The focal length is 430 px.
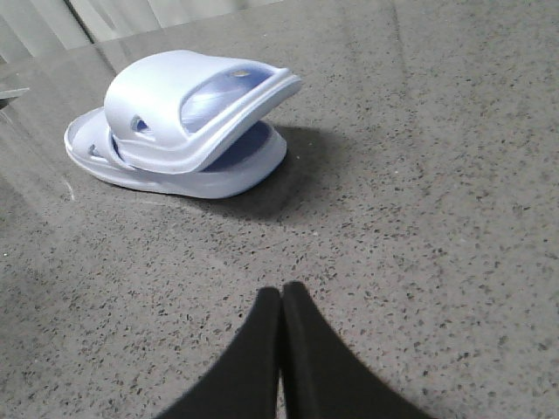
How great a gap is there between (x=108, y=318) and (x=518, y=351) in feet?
0.721

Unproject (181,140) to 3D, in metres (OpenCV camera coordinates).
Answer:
(-0.058, -0.034, 0.242)

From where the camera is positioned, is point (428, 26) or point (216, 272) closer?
point (216, 272)

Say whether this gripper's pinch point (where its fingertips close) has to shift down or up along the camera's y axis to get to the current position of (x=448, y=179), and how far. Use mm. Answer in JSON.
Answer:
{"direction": "up", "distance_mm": 44}

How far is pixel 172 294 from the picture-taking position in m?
0.258

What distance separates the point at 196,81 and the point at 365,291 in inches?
6.08

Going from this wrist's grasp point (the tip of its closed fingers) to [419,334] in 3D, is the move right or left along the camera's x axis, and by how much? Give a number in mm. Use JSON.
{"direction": "right", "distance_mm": 58}

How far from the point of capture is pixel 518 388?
0.156 metres

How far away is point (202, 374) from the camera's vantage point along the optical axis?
0.208 m

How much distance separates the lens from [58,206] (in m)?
0.404

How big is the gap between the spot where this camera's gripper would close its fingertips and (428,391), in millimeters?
85

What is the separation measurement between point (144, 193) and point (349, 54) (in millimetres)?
237

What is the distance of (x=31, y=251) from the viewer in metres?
0.358

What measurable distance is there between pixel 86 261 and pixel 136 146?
0.323 feet

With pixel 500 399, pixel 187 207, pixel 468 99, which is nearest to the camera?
pixel 500 399

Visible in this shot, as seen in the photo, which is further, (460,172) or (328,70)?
(328,70)

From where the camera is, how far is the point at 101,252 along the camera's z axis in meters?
0.320

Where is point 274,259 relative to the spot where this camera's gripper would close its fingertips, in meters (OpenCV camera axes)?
(-0.005, 0.003, 0.131)

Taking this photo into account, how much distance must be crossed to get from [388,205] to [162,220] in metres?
0.169

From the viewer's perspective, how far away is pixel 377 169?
27.5 cm

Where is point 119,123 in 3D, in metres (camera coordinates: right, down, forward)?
(-0.110, -0.052, 0.289)

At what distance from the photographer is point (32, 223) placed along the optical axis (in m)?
0.395

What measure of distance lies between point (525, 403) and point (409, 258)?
0.079 metres

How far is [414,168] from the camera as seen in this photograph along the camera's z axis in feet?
0.864

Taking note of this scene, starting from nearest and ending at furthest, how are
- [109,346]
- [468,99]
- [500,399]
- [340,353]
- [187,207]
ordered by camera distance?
[340,353]
[500,399]
[109,346]
[468,99]
[187,207]

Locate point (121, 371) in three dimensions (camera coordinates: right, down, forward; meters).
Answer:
(-0.085, 0.090, 0.228)

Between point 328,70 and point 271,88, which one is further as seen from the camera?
point 328,70
